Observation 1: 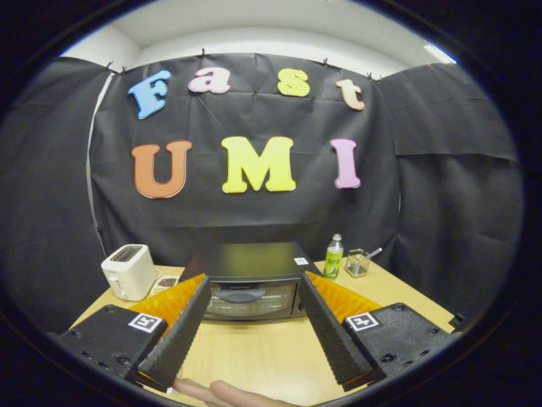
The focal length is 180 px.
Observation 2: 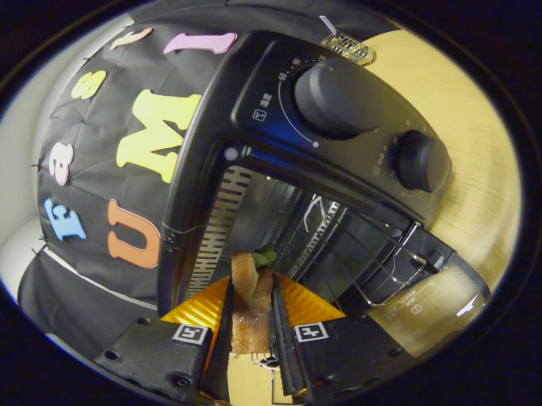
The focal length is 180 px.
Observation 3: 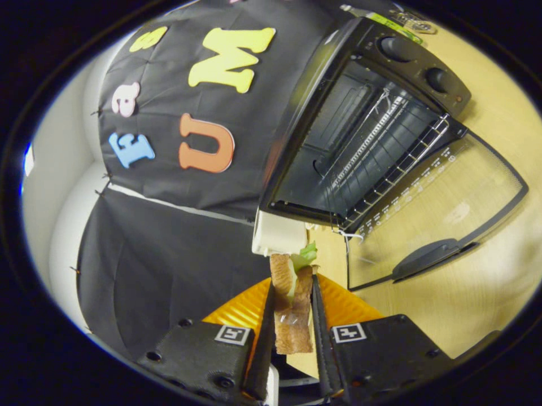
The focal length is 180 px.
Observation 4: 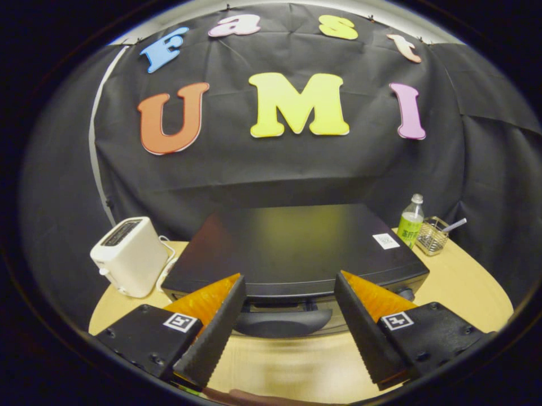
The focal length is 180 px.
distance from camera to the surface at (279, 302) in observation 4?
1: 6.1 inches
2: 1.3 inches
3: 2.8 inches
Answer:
1
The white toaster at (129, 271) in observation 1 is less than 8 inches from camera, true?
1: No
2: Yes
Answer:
1
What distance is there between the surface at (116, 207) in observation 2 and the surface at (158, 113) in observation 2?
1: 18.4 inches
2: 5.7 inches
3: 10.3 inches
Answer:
1
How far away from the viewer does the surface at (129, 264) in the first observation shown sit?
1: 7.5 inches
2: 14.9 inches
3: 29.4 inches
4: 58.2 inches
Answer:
2
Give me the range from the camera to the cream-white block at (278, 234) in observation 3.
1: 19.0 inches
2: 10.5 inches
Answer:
1
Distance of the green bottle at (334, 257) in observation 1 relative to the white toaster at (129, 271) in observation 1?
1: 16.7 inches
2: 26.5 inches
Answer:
2
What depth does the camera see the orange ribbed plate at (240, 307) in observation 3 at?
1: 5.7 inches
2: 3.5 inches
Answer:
2
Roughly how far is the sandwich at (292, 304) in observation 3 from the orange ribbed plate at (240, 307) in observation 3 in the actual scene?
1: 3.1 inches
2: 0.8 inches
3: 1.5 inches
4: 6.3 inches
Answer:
3
